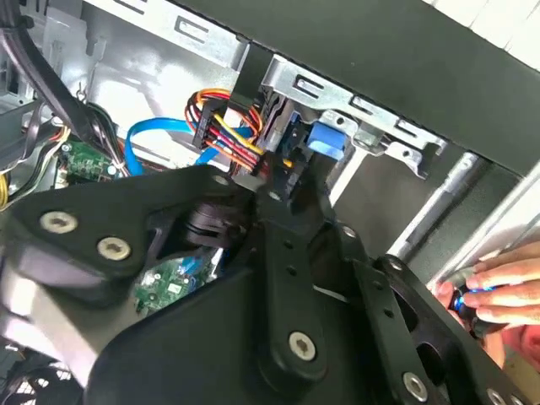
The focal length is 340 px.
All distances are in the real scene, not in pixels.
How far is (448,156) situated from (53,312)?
5.91 inches

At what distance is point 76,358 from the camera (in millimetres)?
62

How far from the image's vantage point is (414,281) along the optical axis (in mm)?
112

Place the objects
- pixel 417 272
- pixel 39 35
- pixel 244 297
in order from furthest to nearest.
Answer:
pixel 39 35, pixel 417 272, pixel 244 297

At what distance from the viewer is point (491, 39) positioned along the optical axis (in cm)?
28.8

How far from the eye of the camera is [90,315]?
0.211 feet

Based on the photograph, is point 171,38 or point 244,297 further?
point 171,38

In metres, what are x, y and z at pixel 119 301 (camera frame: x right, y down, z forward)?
(-0.031, 0.021, 0.068)

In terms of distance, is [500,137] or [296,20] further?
[500,137]

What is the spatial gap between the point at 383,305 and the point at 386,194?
15.1 centimetres

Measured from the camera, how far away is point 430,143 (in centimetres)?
14.8

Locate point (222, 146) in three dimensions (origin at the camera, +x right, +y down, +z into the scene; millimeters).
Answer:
(-22, -26, 162)

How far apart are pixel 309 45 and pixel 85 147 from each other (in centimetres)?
25.4

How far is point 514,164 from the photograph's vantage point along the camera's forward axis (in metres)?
0.141

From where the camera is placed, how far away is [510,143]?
0.450ft

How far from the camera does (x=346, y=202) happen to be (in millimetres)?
289

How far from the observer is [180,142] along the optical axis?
0.316 metres

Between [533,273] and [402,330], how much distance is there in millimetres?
357

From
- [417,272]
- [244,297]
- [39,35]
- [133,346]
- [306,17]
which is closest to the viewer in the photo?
[133,346]

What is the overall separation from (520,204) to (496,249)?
0.202 ft

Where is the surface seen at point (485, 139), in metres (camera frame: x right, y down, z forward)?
(0.089, -0.025, 0.136)

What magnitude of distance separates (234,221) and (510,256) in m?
0.390

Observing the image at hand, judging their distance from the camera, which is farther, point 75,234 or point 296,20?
point 296,20
